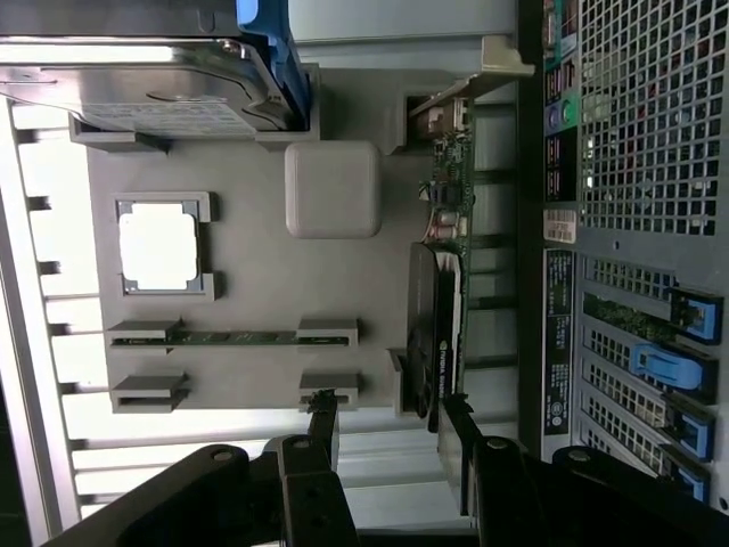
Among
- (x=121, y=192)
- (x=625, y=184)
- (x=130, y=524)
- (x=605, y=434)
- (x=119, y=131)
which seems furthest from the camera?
(x=121, y=192)

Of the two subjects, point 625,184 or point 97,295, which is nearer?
point 625,184

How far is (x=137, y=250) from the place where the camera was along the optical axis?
257mm

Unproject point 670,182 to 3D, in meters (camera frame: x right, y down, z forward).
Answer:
(0.110, -0.034, 0.159)

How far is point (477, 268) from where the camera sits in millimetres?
286

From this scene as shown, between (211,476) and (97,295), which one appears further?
(97,295)

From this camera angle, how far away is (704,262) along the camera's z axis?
0.477 ft

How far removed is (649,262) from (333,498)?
0.511 ft

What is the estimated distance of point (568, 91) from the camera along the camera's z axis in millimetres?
227

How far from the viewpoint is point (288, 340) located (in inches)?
10.37

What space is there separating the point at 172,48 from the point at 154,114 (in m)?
0.077

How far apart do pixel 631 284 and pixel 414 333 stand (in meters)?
0.111

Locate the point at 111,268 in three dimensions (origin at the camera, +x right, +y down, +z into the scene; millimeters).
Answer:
(-154, -7, 272)

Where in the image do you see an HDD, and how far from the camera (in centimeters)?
[138, 80], 13.8 centimeters

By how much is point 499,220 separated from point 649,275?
9.5 cm

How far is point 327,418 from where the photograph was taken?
12.2 cm

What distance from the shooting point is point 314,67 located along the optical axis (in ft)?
0.734

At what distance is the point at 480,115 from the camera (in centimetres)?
27.0
